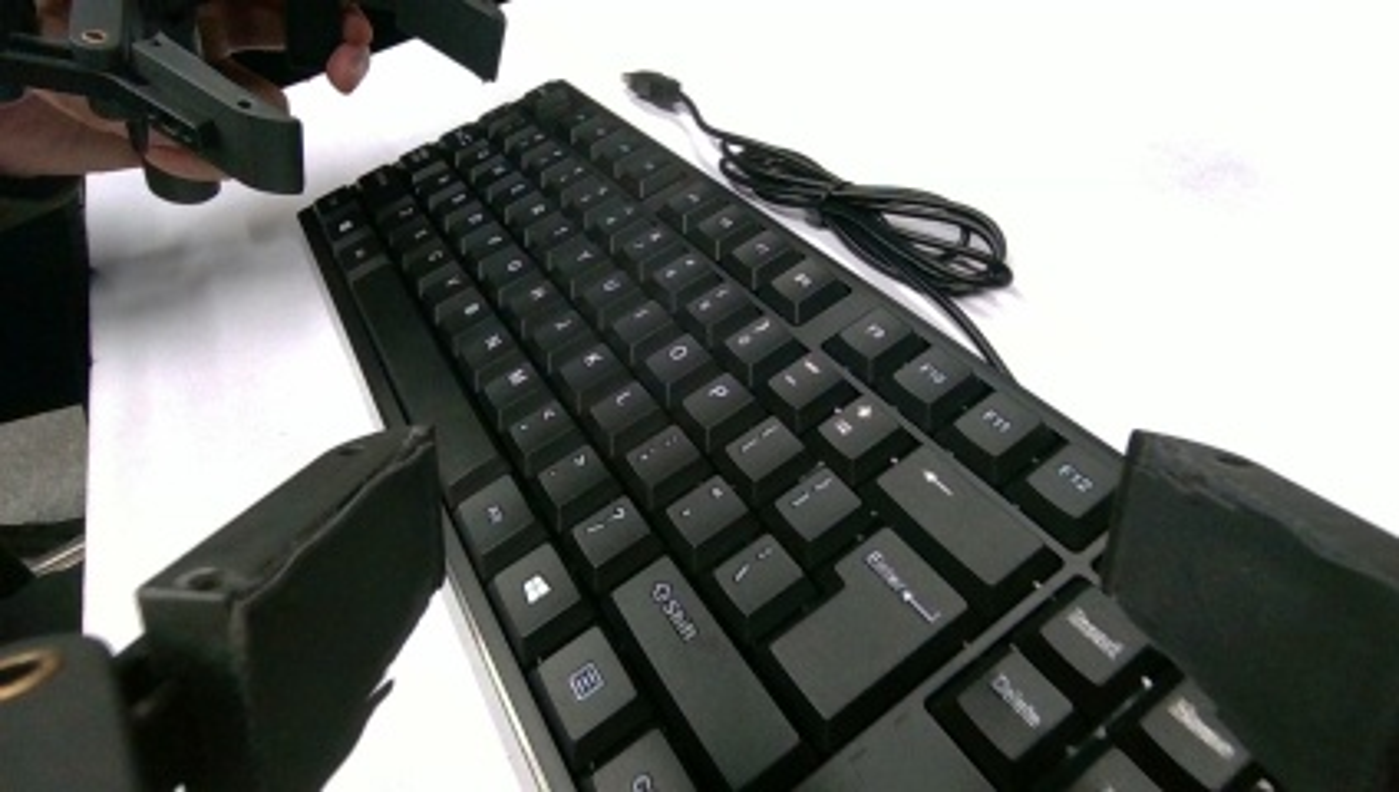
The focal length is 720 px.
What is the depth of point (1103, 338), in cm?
18.5
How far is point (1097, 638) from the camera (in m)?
0.12
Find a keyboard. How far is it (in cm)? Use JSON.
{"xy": [773, 509], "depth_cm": 14.9}
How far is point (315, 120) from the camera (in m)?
0.39
